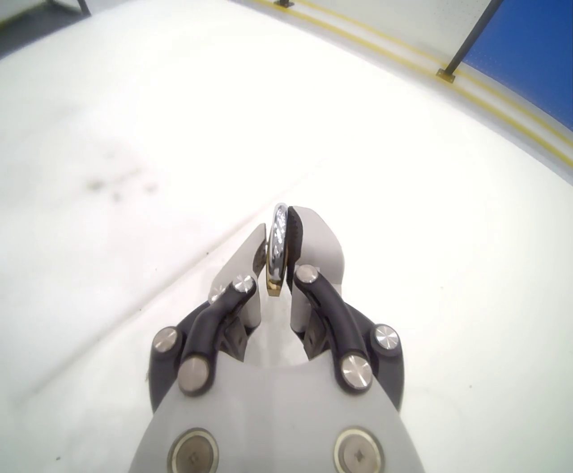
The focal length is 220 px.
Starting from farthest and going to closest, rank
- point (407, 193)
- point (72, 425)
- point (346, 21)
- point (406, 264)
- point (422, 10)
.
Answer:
point (346, 21) → point (422, 10) → point (407, 193) → point (406, 264) → point (72, 425)

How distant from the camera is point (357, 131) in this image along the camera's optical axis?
0.242 m

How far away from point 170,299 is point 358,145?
0.231m

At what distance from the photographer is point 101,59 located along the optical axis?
0.846 feet

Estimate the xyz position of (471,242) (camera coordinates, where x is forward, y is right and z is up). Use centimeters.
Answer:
(19.6, 18.0, -1.5)

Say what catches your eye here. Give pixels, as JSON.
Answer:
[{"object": "padlock", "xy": [277, 246]}]

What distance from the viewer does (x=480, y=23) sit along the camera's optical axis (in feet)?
3.822

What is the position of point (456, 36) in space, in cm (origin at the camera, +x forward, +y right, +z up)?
(129.8, 116.9, 127.6)

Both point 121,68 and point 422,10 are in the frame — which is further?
point 422,10

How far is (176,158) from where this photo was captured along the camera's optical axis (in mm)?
204

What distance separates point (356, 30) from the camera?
1571 mm

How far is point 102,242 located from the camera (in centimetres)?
16.1

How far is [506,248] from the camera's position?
0.196m

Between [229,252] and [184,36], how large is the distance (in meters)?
0.334

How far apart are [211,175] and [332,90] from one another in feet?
0.634

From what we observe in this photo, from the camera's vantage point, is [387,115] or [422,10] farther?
[422,10]

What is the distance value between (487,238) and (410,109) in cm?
17.8

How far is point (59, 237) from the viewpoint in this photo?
15.8 centimetres
